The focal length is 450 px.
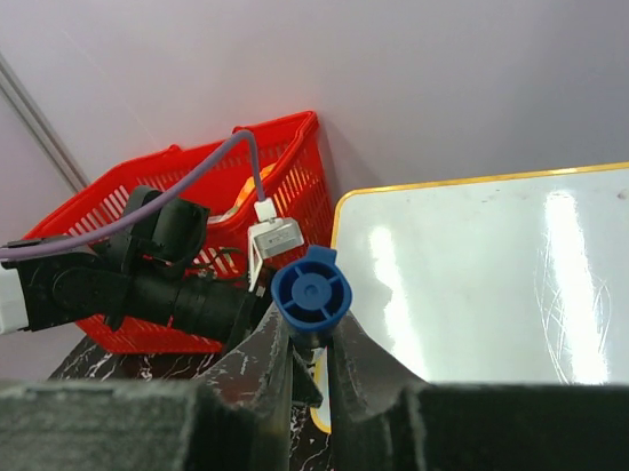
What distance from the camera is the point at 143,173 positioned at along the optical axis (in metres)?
0.86

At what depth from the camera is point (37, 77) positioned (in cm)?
82.7

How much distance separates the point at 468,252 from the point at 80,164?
811 mm

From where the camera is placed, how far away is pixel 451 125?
26.06 inches

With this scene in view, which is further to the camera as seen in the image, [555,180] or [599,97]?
[599,97]

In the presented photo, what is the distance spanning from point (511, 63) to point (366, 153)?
242 mm

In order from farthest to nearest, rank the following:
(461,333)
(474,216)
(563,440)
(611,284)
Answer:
(474,216), (461,333), (611,284), (563,440)

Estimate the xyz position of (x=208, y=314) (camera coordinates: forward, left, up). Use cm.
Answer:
(40.6, 9.6, -7.2)

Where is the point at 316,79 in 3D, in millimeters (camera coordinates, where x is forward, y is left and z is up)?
(681, -3, 234)

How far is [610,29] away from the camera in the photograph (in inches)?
21.15

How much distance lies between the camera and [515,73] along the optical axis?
0.60 metres

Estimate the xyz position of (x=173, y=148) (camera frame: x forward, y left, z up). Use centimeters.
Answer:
(81.9, 25.6, 15.8)

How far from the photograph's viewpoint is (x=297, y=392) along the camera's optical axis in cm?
40.4

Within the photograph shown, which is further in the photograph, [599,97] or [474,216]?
[599,97]

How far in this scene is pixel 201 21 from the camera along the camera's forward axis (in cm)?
67.7

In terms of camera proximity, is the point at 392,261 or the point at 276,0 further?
the point at 276,0

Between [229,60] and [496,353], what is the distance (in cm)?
56.7

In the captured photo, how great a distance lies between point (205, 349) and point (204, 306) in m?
0.30

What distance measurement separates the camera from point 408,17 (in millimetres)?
594

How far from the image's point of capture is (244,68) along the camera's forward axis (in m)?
0.70

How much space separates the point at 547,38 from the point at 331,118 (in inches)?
12.19

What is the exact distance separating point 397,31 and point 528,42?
6.59 inches

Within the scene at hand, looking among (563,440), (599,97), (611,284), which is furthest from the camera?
(599,97)
